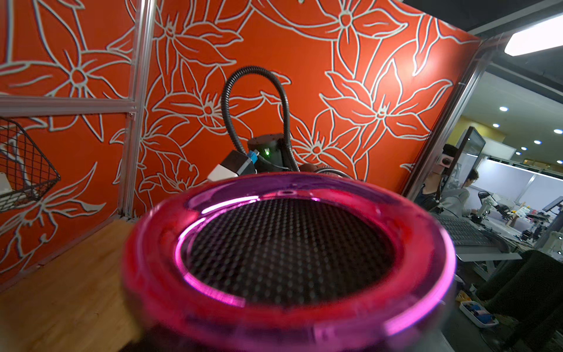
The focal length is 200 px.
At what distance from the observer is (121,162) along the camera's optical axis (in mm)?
716

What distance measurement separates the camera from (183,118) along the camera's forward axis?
70.3 centimetres

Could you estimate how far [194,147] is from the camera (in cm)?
73.0

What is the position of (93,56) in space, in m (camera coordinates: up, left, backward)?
(0.275, 0.495, -0.508)

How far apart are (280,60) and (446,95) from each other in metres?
0.562

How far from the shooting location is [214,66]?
65.4 centimetres

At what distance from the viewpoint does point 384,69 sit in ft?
2.104

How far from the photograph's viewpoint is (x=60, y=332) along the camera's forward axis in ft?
1.350

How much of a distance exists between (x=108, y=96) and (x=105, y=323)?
1.836ft

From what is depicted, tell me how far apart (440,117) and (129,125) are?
1.071m

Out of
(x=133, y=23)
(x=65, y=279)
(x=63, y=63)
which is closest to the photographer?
(x=63, y=63)

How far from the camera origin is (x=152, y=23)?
0.621 m

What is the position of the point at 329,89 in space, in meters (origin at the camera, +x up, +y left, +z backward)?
(0.255, -0.149, -0.663)

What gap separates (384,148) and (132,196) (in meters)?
0.980

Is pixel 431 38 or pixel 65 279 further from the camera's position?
pixel 431 38

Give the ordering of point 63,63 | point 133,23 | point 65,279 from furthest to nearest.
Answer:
1. point 133,23
2. point 65,279
3. point 63,63

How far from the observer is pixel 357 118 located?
0.685m

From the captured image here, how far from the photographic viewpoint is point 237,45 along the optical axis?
636 mm

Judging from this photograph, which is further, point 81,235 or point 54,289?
point 81,235

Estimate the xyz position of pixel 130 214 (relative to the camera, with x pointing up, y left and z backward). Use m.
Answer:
(-0.169, 0.624, -0.797)

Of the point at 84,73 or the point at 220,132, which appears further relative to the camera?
the point at 220,132

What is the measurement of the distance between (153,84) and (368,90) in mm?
731

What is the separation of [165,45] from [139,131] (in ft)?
0.957
